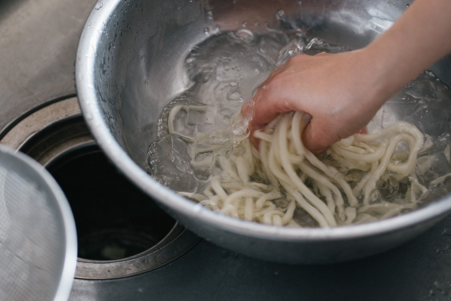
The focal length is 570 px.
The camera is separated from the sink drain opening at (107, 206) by 47.7 cm.
